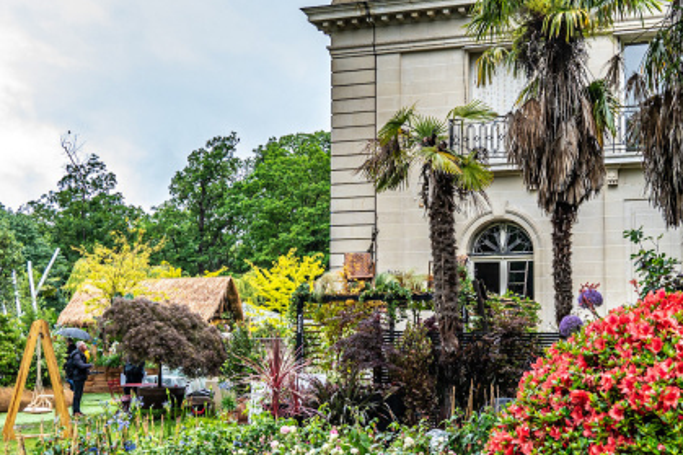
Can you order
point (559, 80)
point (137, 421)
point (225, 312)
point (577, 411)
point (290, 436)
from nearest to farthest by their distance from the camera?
1. point (577, 411)
2. point (290, 436)
3. point (137, 421)
4. point (559, 80)
5. point (225, 312)

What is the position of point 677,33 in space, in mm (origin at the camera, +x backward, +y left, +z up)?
(-9471, -3988, 2302)

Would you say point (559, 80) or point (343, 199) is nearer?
point (559, 80)

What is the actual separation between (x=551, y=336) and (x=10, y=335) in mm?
15452

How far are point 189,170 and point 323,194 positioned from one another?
1158 centimetres

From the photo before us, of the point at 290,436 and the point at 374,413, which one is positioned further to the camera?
the point at 374,413

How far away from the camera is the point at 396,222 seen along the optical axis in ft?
66.7

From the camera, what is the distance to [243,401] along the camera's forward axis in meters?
15.0

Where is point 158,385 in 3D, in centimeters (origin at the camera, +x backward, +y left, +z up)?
(-1752, 387, -339)

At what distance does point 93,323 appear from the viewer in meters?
28.0

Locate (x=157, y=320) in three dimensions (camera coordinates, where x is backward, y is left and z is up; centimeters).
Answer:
(-1728, 383, -197)

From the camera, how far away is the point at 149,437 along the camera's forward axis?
8.79 meters

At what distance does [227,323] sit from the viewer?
28048 mm

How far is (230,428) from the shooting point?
842cm

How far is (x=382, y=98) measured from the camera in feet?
67.7

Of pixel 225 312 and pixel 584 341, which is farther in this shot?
pixel 225 312

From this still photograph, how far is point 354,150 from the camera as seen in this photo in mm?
20721

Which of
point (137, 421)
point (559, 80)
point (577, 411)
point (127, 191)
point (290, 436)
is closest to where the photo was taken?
point (577, 411)

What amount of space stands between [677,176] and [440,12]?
11499 mm

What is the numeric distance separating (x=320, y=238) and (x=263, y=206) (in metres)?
4.02

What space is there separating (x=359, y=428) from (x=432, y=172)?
4.71 m

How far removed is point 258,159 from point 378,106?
31.8m

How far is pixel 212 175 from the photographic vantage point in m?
51.5
